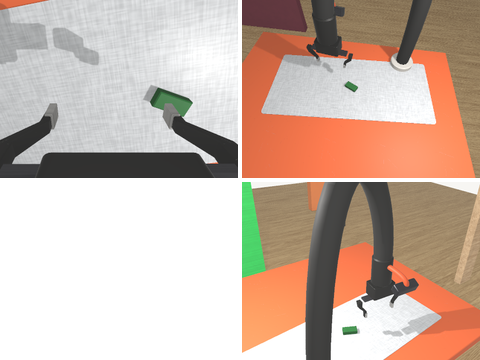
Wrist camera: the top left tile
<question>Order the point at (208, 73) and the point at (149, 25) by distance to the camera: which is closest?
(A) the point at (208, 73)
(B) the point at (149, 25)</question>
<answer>(B) the point at (149, 25)</answer>
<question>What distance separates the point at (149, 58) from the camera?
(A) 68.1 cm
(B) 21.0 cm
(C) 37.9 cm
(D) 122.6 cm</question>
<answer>(B) 21.0 cm</answer>
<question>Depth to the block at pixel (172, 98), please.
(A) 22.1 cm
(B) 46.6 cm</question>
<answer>(A) 22.1 cm</answer>
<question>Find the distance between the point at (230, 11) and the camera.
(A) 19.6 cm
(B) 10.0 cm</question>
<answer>(A) 19.6 cm</answer>
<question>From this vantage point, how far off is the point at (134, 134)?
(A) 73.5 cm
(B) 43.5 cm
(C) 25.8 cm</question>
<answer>(C) 25.8 cm</answer>
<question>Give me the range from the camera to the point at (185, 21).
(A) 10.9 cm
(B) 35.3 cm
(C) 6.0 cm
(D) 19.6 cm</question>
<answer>(D) 19.6 cm</answer>
